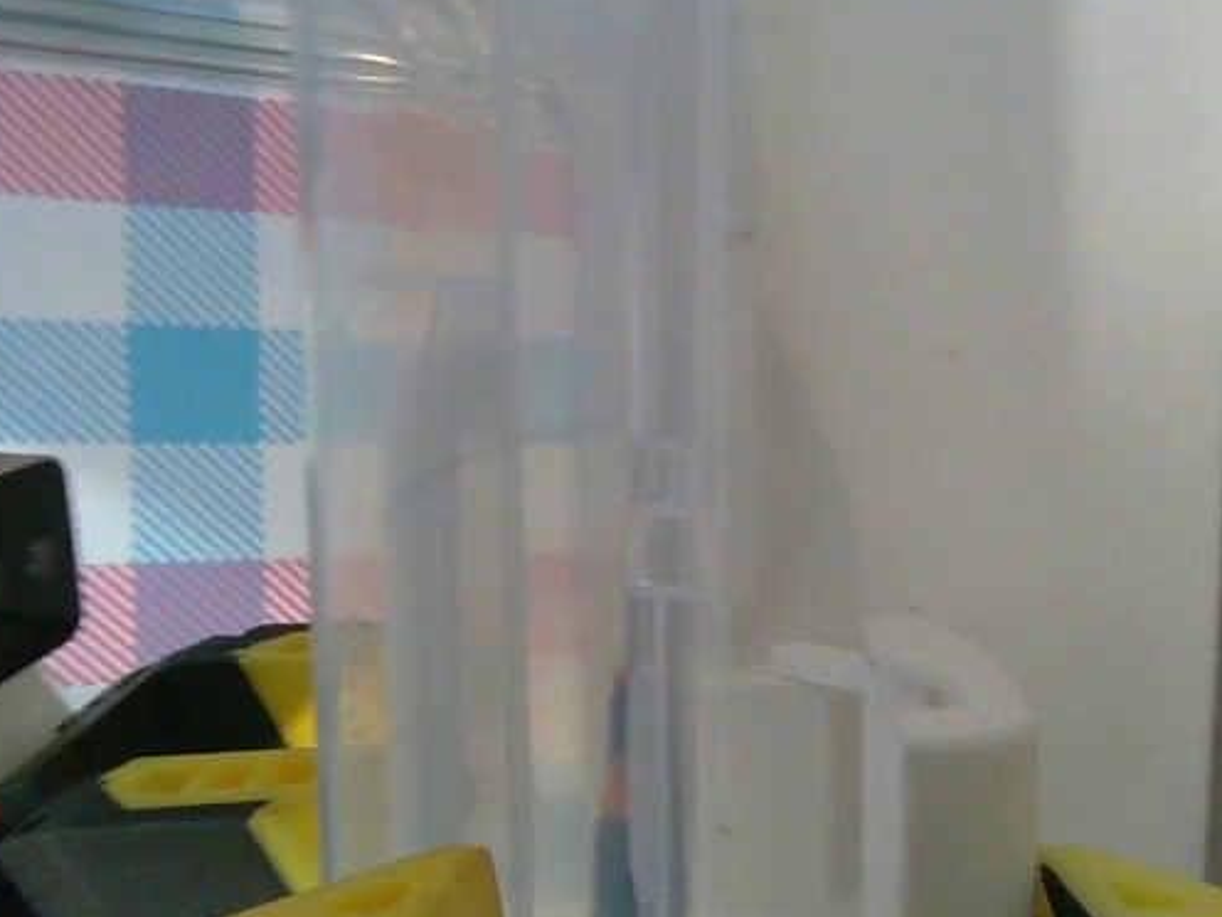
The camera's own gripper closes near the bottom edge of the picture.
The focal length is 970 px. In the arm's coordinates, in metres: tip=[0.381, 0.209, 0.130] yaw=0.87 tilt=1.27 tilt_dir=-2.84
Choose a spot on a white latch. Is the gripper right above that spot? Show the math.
White latch: pixel (937, 799)
Where the gripper would land: (812, 889)
Offset right in the picture ~ 0.018 m
Offset up in the picture ~ 0.011 m
Picture right, in the arm's axes = (cos(yaw), sin(yaw)) = (cos(0.87), sin(0.87)) = (0.645, 0.764)
Picture up, in the arm's axes = (-sin(yaw), cos(yaw)) = (-0.764, 0.645)
Move = offset right * picture right + offset up * picture up = 0.018 * (0.645, 0.764) + 0.011 * (-0.764, 0.645) = (0.003, 0.021) m
Goal = tip + move = (0.381, 0.209) + (0.003, 0.021) = (0.384, 0.230) m
Length of the move = sqrt(0.003**2 + 0.021**2) = 0.021 m
Lined up (within 0.02 m)? 0.021 >= 0.02, so no
